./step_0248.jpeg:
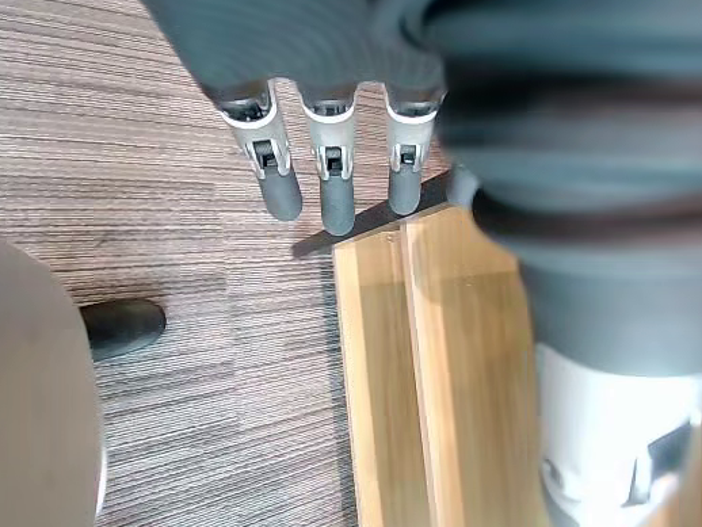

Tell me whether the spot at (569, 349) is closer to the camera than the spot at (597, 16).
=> No
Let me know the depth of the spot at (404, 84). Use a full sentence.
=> In this image, the depth of the spot at (404, 84) is roughly 81 mm.
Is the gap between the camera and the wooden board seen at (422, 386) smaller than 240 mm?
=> No
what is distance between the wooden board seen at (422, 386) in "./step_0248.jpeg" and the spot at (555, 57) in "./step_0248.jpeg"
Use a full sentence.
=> As the crow flies, the wooden board seen at (422, 386) in "./step_0248.jpeg" to the spot at (555, 57) in "./step_0248.jpeg" is 371 mm.
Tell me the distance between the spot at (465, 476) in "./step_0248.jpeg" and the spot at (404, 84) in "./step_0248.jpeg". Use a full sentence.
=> The direct distance between the spot at (465, 476) in "./step_0248.jpeg" and the spot at (404, 84) in "./step_0248.jpeg" works out to 378 mm.
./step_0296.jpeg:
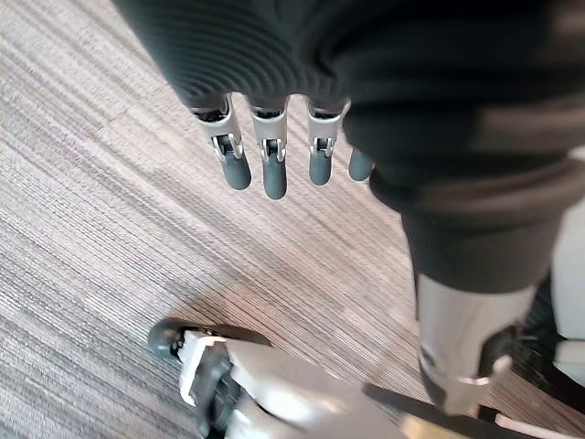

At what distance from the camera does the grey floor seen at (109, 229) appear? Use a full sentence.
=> From where the picture was taken, the grey floor seen at (109, 229) is about 456 mm away.
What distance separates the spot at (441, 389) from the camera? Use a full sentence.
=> The distance between the camera and the spot at (441, 389) comes out to 81 mm.
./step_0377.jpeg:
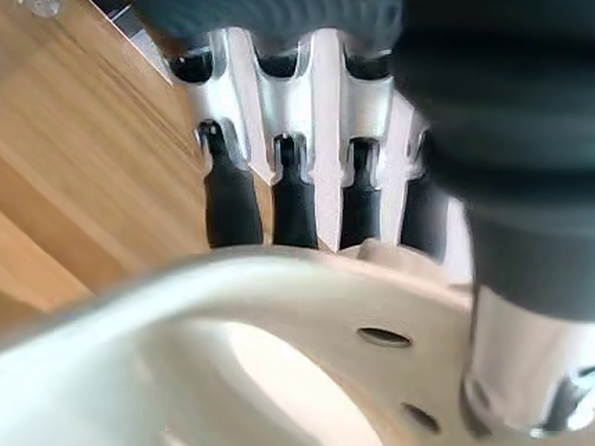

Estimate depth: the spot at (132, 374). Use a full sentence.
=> The photo places the spot at (132, 374) at a depth of 96 mm.
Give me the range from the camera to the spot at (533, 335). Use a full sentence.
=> Along the camera's viewing axis, the spot at (533, 335) is 57 mm out.
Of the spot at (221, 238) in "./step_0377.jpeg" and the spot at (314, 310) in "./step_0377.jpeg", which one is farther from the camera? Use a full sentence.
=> Comparing the spot at (221, 238) in "./step_0377.jpeg" and the spot at (314, 310) in "./step_0377.jpeg", the more distant object is the spot at (221, 238) in "./step_0377.jpeg".
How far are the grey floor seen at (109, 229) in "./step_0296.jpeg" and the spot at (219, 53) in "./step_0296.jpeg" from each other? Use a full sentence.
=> The grey floor seen at (109, 229) in "./step_0296.jpeg" and the spot at (219, 53) in "./step_0296.jpeg" sit about 492 mm from each other.
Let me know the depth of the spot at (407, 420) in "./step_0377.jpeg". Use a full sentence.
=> The depth at the spot at (407, 420) in "./step_0377.jpeg" is 103 mm.
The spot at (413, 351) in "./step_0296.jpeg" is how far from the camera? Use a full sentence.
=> Looking through the camera, the spot at (413, 351) in "./step_0296.jpeg" is about 566 mm away.
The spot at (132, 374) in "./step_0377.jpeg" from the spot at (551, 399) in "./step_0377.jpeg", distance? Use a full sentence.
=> From the spot at (132, 374) in "./step_0377.jpeg" to the spot at (551, 399) in "./step_0377.jpeg" it is 85 mm.
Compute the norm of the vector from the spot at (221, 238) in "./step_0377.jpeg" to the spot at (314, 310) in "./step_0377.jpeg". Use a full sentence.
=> The direct distance between the spot at (221, 238) in "./step_0377.jpeg" and the spot at (314, 310) in "./step_0377.jpeg" works out to 59 mm.
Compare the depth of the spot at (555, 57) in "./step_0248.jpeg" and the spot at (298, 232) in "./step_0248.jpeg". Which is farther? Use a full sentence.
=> Of the spot at (555, 57) in "./step_0248.jpeg" and the spot at (298, 232) in "./step_0248.jpeg", the camera is farther from the spot at (298, 232) in "./step_0248.jpeg".
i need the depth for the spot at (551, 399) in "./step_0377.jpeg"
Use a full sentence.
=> The distance from the camera to the spot at (551, 399) in "./step_0377.jpeg" is 64 mm.
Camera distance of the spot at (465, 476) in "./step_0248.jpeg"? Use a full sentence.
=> The photo places the spot at (465, 476) in "./step_0248.jpeg" at a depth of 366 mm.
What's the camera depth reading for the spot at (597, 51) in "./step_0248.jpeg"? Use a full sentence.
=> From the look of it, the spot at (597, 51) in "./step_0248.jpeg" is 43 mm from the camera.
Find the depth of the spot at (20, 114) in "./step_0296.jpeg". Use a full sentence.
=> Measured from the camera, the spot at (20, 114) in "./step_0296.jpeg" is 436 mm away.
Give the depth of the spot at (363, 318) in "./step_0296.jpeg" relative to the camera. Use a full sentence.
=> The spot at (363, 318) in "./step_0296.jpeg" lies at roughly 545 mm from the camera.
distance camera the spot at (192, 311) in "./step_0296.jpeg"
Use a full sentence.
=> The estimated depth of the spot at (192, 311) in "./step_0296.jpeg" from the camera is 465 mm.
